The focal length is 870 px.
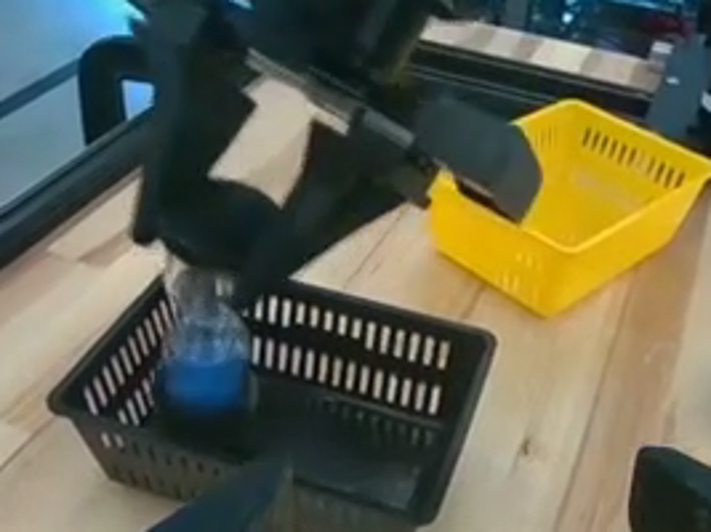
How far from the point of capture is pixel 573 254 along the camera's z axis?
17.01 inches

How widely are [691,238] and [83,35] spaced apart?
2739 mm

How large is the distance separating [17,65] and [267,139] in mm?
2371

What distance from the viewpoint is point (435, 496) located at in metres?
0.301

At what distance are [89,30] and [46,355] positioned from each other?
278.0cm

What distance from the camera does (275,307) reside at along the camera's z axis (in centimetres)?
40.2

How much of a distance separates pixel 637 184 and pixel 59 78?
7.978 ft

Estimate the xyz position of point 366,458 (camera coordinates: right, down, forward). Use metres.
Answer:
(0.005, 0.087, 0.383)

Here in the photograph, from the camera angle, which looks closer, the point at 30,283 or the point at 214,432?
the point at 214,432

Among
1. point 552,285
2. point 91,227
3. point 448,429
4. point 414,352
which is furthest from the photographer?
point 91,227

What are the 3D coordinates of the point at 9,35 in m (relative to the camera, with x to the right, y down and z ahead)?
(-1.117, -0.740, 2.906)

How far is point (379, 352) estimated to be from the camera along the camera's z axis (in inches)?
15.37

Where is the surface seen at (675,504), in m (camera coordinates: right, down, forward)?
(0.035, 0.026, 0.090)

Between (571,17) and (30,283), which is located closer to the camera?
(30,283)

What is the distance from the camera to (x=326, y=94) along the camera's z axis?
0.992 ft

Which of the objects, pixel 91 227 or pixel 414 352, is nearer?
pixel 414 352

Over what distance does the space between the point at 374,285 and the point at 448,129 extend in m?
0.230

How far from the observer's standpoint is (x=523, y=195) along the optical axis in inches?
11.09

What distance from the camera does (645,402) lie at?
0.423m

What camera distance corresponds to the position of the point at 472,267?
19.46 inches

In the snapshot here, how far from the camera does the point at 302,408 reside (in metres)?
0.407

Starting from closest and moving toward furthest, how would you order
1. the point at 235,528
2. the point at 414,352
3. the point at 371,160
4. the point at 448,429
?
the point at 235,528 < the point at 371,160 < the point at 448,429 < the point at 414,352

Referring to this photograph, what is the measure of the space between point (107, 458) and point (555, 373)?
0.223 m
